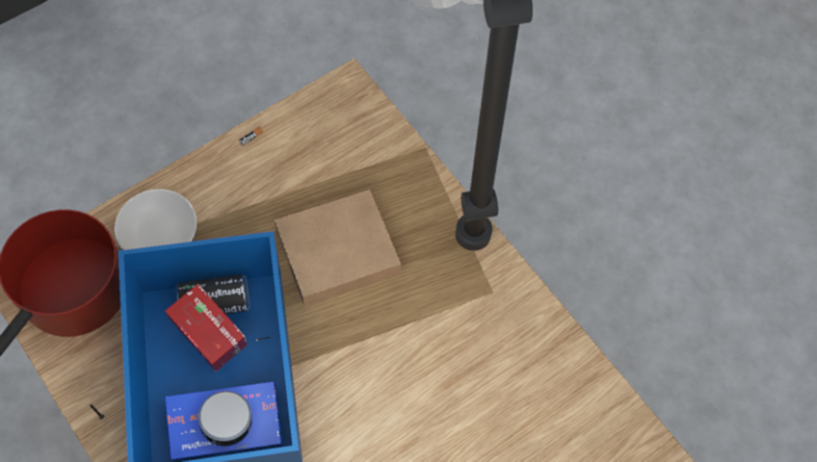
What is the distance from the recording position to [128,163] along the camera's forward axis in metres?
2.755

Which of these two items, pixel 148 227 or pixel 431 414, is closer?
pixel 431 414

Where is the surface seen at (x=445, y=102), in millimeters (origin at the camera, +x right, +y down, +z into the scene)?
(100, -348, 2871)

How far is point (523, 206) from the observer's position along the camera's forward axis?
2.742m

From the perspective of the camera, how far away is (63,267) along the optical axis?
194.1cm

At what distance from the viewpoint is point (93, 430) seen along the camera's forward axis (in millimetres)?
1816

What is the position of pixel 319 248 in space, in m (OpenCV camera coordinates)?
(-0.162, 0.032, 1.928)

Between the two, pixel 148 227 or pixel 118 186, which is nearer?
pixel 148 227

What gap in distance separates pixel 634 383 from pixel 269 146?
3.545 ft

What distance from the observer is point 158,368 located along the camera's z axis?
6.115 ft

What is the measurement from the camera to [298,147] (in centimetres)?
207.2

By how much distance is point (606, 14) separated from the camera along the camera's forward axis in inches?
118.81

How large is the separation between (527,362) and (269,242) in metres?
0.507

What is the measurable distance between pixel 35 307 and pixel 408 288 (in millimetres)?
673

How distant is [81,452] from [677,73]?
1840mm

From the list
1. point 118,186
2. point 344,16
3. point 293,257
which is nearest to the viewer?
point 293,257

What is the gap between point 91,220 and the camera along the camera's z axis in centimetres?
188.1
